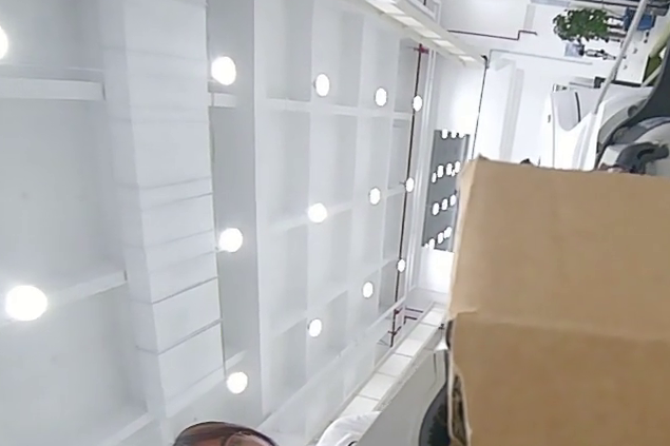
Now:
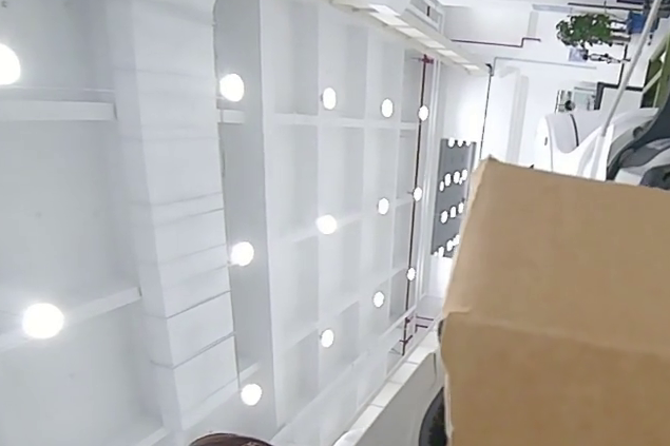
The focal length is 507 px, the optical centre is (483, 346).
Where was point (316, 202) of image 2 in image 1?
[306, 190]
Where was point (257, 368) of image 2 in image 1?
[244, 356]
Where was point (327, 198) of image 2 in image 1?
[318, 186]
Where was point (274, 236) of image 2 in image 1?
[264, 223]
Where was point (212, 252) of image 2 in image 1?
[200, 238]
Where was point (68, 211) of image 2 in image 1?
[53, 192]
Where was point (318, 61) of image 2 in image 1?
[312, 47]
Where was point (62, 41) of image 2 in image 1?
[51, 18]
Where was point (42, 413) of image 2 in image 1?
[24, 397]
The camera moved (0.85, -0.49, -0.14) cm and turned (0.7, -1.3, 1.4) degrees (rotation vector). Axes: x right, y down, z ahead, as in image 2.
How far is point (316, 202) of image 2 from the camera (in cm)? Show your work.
Same point in image 1: (306, 190)
Lens distortion: small
With the camera's turn undone = (306, 190) rotated by (-0.7, 1.3, -1.4) degrees = (316, 202)
Parallax in x = 316 - 316 = 0 px, too small to triangulate
Estimated depth ≈ 555.2 cm
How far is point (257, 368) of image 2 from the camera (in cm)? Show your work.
Same point in image 1: (244, 356)
Lens distortion: small
With the camera's turn undone = (244, 356) rotated by (-0.7, 1.3, -1.4) degrees = (258, 368)
Parallax in x = 258 - 257 = 1 px, too small to triangulate
Estimated depth ≈ 522.5 cm
